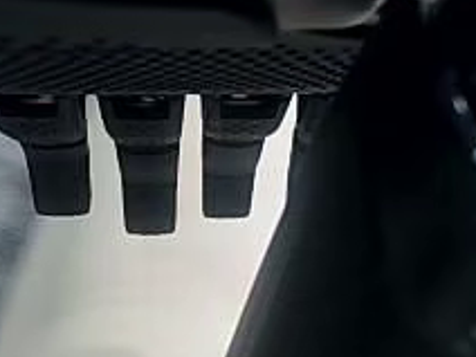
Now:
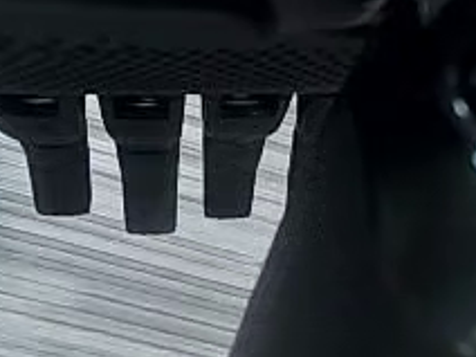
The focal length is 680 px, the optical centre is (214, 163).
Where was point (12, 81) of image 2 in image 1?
on the gripper
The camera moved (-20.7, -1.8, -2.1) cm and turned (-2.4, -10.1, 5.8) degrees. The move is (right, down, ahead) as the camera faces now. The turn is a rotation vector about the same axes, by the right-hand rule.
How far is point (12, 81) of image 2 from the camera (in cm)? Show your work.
In image 1: it moves with the camera, so can't triangulate
Depth ≈ 8.4 cm
